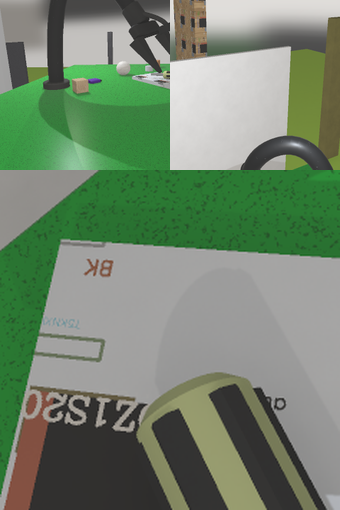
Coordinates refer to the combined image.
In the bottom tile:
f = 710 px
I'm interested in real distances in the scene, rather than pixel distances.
### Can you measure the spot at pixel 131,493 to the spot at pixel 178,242?
Roughly 0.065 metres

### Can you measure the spot at pixel 82,307 to the spot at pixel 95,475?
Roughly 0.039 metres

### Can you measure the spot at pixel 8,364 to the spot at pixel 261,430?
Roughly 0.078 metres

### Which sits in front relative to the camera, the spot at pixel 82,307 or the spot at pixel 261,430?
The spot at pixel 261,430

### Answer this for the image: the spot at pixel 8,364 closer to the camera than the spot at pixel 131,493? (Y/N)
N

### how much farther is the spot at pixel 178,242 compared to the spot at pixel 95,475
Roughly 0.027 metres

